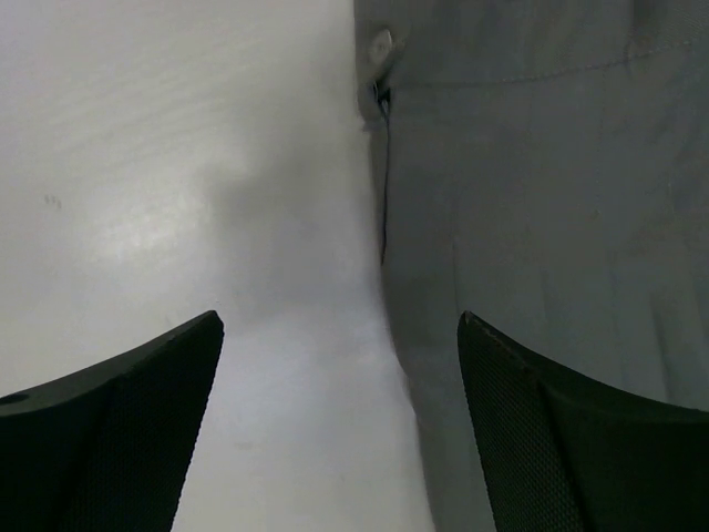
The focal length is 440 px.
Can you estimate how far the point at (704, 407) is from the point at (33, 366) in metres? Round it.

~0.43 meters

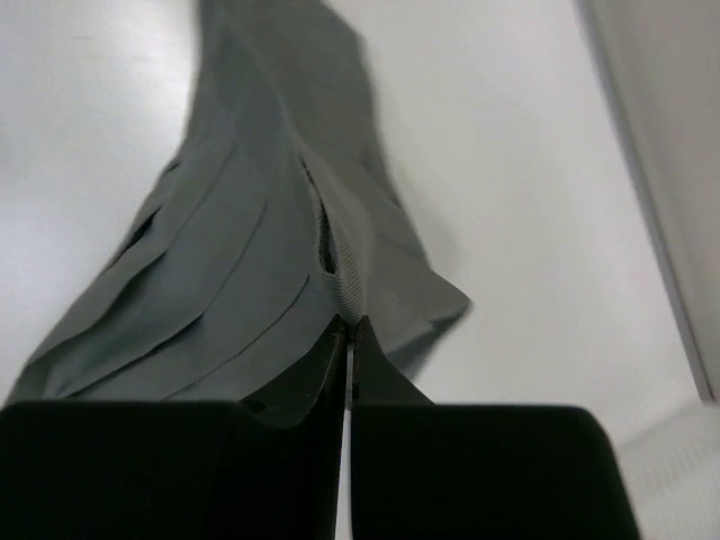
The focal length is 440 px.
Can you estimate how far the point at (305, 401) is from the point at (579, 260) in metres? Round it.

~0.46 meters

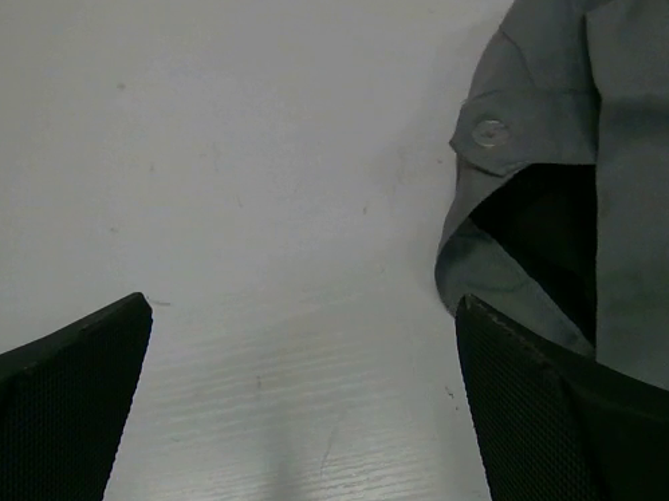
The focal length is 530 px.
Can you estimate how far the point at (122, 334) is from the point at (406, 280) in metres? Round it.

~0.16 meters

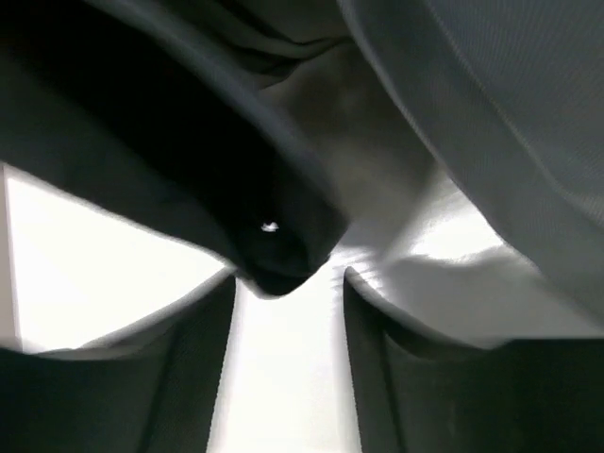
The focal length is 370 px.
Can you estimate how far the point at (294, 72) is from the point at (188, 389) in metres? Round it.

~0.19 meters

